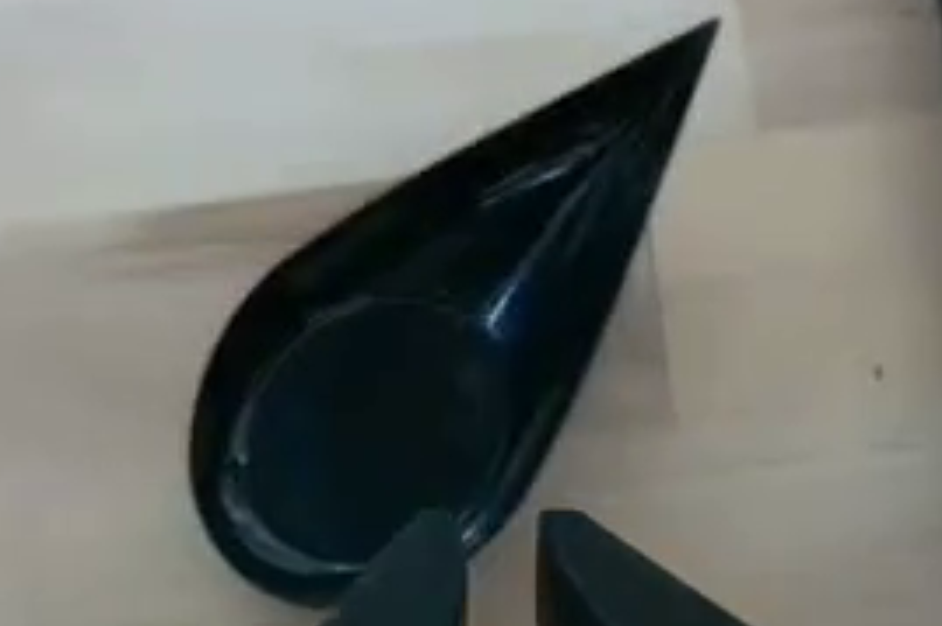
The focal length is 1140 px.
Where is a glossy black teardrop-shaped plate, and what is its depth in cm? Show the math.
Position in the image: (407, 344)
Endpoints: (333, 228), (590, 356)
Span in pixels = √((590 - 333)² + (356 - 228)²) = 287 px
True span ≈ 4.2 cm
Depth = focal length · true span / span in pixels = 1140 · 4.2 / 287 = 16.7 cm
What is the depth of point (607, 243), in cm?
16.4
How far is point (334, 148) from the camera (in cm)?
18.0
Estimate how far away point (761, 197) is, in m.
0.170
